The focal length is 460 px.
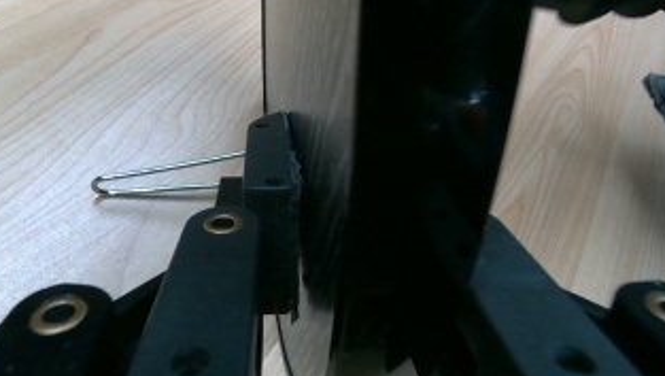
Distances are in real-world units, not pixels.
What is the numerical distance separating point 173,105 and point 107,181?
5.3 cm

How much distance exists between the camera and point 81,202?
7.11 inches

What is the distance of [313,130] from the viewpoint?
8.0cm

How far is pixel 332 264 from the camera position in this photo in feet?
0.221

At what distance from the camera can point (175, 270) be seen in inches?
2.58

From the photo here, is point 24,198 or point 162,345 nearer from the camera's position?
point 162,345

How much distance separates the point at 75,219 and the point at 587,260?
24.7 cm

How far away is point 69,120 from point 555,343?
208 millimetres

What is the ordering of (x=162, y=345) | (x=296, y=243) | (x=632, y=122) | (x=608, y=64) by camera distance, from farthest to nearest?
(x=608, y=64), (x=632, y=122), (x=296, y=243), (x=162, y=345)

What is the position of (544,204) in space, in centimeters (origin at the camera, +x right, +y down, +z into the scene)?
(11.5, 0.9, 26.5)

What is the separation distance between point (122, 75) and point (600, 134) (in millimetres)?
296

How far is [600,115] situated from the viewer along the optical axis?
0.330 meters

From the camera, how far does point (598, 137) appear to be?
1.036 ft

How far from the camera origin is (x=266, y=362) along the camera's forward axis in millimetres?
173

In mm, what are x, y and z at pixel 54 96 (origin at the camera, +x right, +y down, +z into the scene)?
(-131, -43, 202)

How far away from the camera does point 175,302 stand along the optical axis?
2.35 inches

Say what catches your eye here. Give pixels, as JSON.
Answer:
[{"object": "thin bent wire", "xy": [173, 190]}]

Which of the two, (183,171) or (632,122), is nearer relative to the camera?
(183,171)
